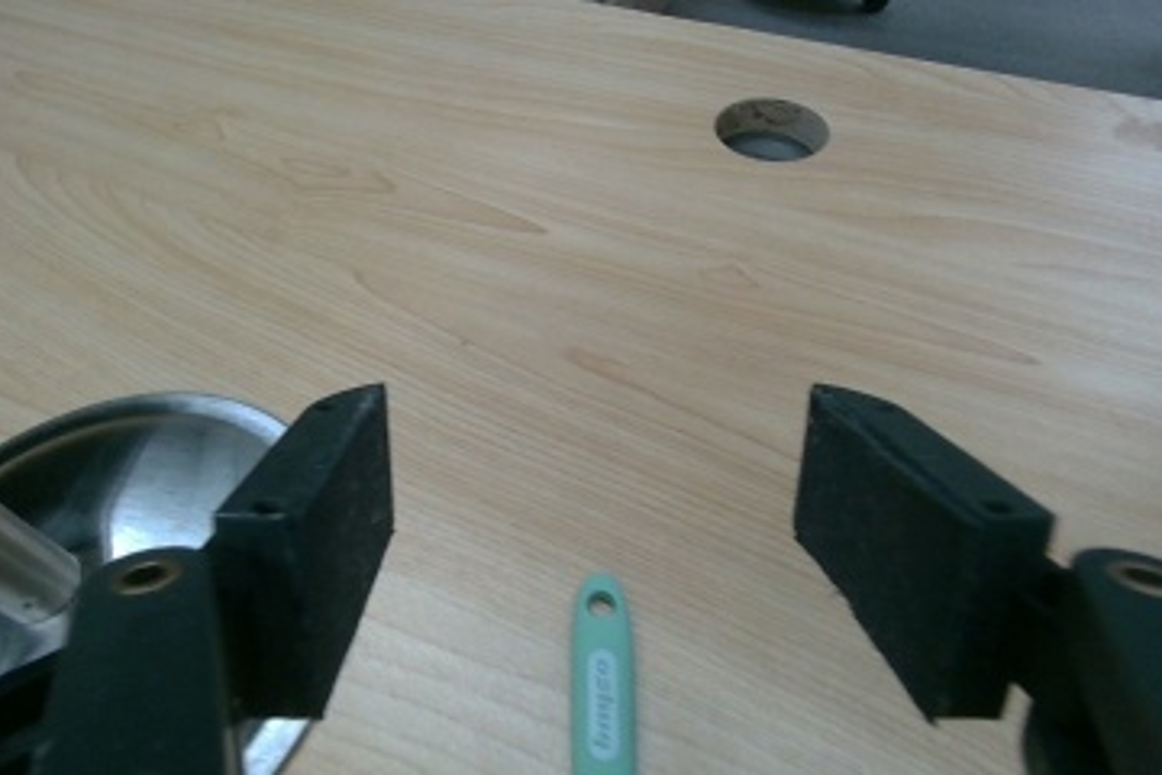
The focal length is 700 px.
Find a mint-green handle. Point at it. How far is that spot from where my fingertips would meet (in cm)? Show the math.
Where the fingertips would meet: at (592, 441), depth ≈ 11.2 cm
Mint-green handle: at (601, 637), depth ≈ 17.4 cm
Forward = object depth − fingertip depth = 17.4 − 11.2 = 6.2 cm
Right of the fingertips ≈ 0.7 cm
Down from the fingertips ≈ 5.4 cm
Distance = √(forward² + right² + down²) = √(6.2² + 0.7² + 5.4²) = 8.3 cm
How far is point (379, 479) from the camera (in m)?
0.10
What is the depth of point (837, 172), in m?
0.29
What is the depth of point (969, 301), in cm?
24.4
